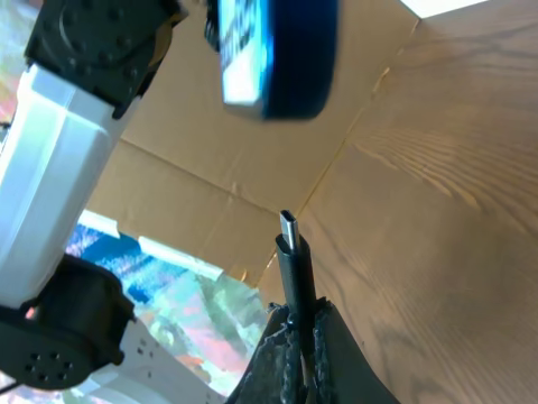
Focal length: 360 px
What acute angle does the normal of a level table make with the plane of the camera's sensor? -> Approximately 16 degrees.
